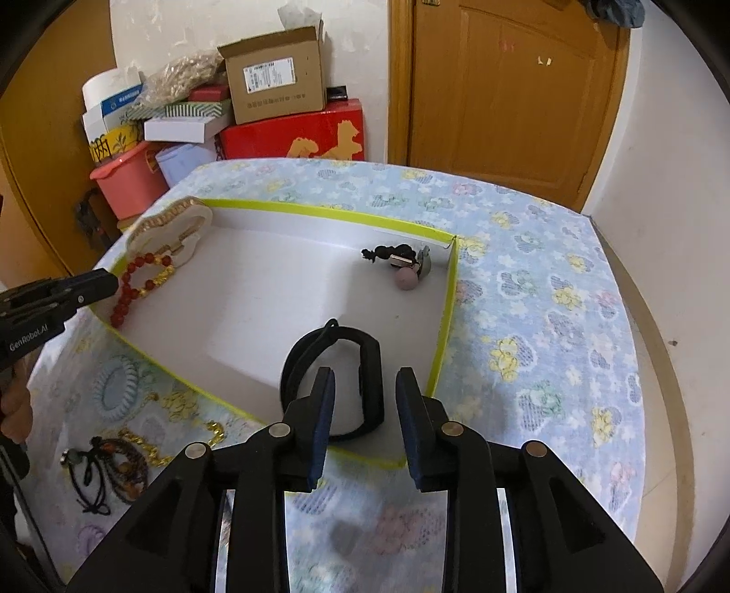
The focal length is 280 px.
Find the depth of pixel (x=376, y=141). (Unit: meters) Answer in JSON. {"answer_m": 0.823}
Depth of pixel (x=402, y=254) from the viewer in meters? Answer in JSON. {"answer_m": 0.190}
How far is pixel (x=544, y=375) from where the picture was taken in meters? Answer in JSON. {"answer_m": 0.153}
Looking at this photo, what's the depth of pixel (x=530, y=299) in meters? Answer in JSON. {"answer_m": 0.190}
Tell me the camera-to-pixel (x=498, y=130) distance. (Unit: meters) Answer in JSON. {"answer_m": 0.732}
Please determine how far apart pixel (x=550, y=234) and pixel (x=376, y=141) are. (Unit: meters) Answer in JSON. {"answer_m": 0.767}
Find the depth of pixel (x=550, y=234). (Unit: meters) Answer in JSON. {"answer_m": 0.239}
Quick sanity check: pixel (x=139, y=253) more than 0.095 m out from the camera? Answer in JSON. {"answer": true}
